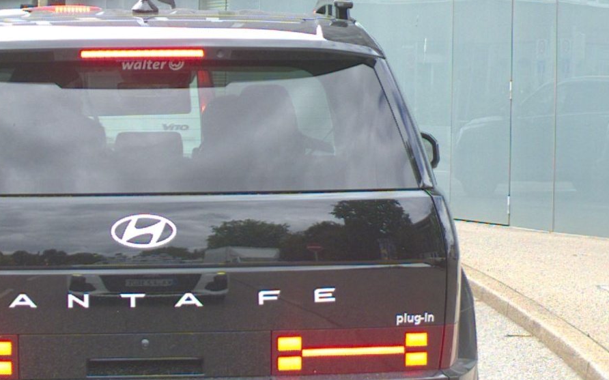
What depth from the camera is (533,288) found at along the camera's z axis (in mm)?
15403

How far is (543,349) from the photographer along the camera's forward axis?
1290 cm

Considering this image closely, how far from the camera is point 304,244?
597 cm

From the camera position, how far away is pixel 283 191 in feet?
19.7

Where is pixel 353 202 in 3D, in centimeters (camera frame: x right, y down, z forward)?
(13, 3, 608)

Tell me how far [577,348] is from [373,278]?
651 centimetres

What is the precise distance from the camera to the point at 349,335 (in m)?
6.10

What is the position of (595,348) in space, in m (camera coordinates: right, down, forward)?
(1.49, 0.81, 12.01)

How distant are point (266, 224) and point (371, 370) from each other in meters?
0.47

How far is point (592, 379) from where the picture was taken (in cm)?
1152

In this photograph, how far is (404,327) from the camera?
6.08 m

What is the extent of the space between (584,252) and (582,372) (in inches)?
297

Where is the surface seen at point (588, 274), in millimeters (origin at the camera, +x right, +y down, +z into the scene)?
(2042, 607, 16857)

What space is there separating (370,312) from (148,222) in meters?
0.65

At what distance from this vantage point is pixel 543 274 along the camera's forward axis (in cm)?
1659

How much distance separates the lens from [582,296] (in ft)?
48.9
